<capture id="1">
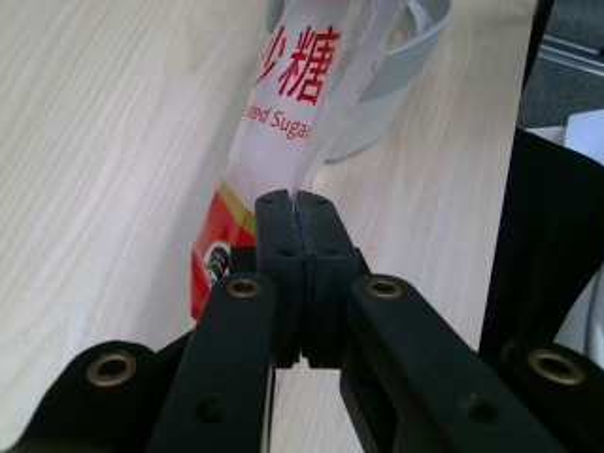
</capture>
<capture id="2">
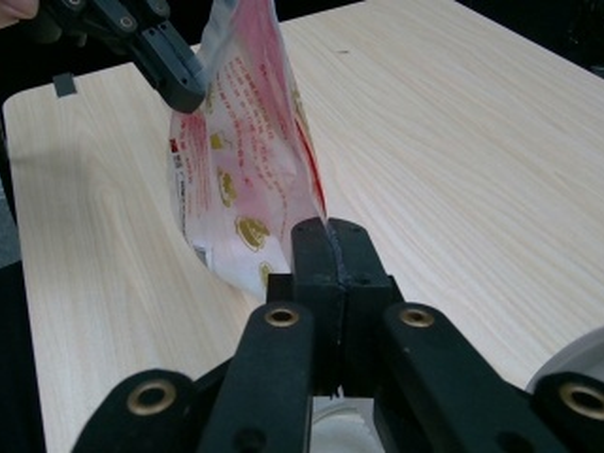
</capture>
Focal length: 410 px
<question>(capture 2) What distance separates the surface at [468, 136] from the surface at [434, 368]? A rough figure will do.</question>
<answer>38 centimeters or so.</answer>
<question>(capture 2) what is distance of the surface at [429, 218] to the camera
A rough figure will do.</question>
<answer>I'd say 33 centimeters.</answer>
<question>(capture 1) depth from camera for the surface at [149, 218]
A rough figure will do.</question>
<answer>The camera is 26 centimeters from the surface at [149, 218].</answer>
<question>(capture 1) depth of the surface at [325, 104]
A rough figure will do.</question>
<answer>12 centimeters, roughly.</answer>
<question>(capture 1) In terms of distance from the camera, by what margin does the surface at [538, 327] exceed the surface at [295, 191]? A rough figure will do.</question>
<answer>It's 21 centimeters farther away.</answer>
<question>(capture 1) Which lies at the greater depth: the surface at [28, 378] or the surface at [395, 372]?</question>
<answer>I'd go with the surface at [28, 378].</answer>
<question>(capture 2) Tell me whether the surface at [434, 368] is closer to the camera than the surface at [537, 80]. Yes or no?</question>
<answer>yes</answer>
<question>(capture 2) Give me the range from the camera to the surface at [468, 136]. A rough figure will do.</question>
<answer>I'd say 40 centimeters.</answer>
